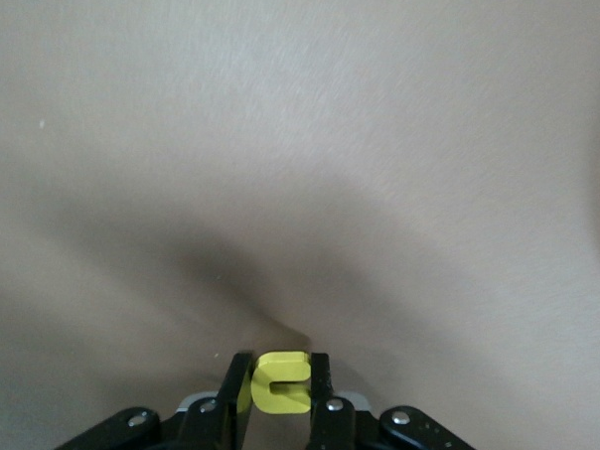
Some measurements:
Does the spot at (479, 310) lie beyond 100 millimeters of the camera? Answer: yes
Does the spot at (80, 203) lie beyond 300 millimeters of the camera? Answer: no
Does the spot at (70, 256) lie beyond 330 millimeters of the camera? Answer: no
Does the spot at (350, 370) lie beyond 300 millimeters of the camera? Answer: no
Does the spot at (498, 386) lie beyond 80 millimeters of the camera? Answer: yes
